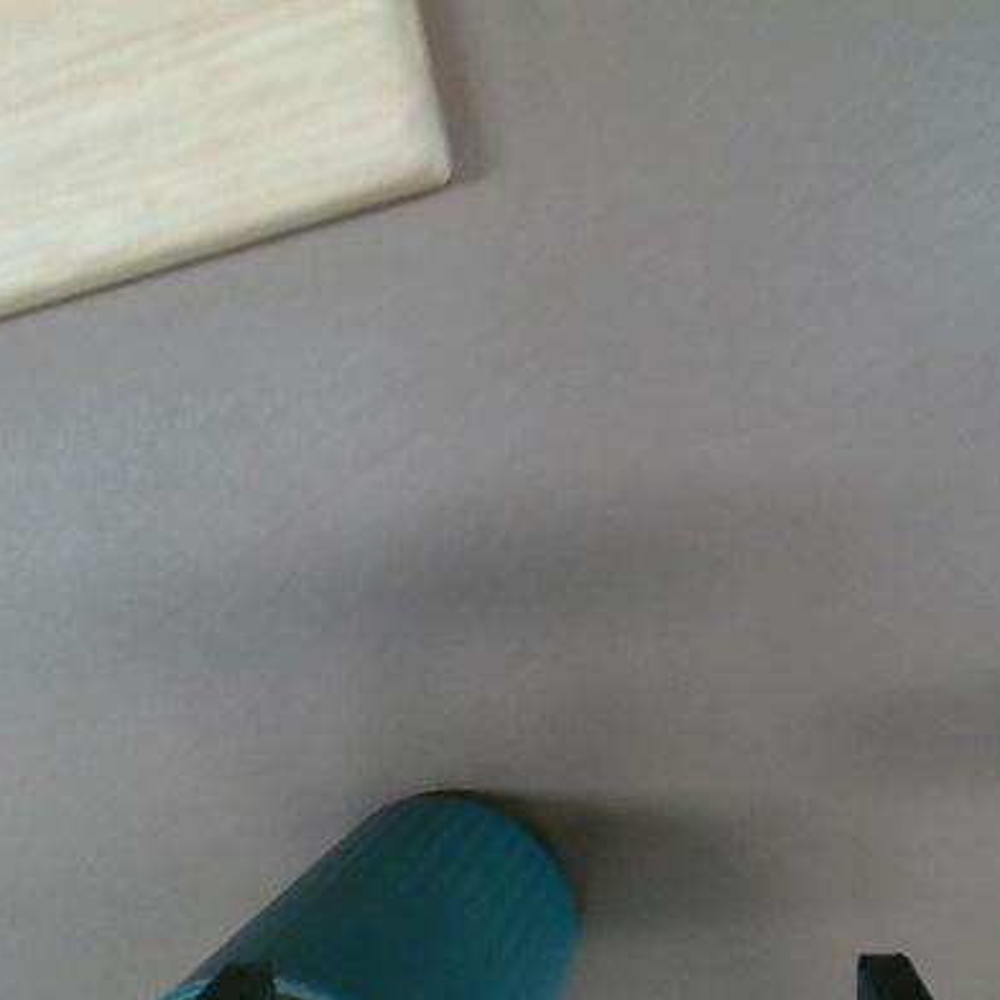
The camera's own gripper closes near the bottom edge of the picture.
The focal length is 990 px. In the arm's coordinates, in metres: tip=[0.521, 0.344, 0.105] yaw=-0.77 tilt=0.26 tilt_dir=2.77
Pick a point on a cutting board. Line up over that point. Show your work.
Cutting board: pixel (34, 151)
Going straight down, the gripper lands at: (679, 760)
Error right in the picture ~ -0.162 m
Error up in the picture ~ 0.157 m
Picture right, in the arm's axes = (cos(yaw), sin(yaw)) = (cos(-0.77), sin(-0.77)) = (0.718, -0.696)
Picture up, in the arm's axes = (-sin(yaw), cos(yaw)) = (0.696, 0.718)
Move = error right * picture right + error up * picture up = -0.162 * (0.718, -0.696) + 0.157 * (0.696, 0.718) = (-0.007, 0.225) m
Target = tip + move = (0.521, 0.344) + (-0.007, 0.225) = (0.514, 0.569) m
Length of the move = sqrt((-0.007)**2 + 0.225**2) = 0.225 m
Lined up before the move (within 0.02 m)? 0.225 >= 0.02, so no
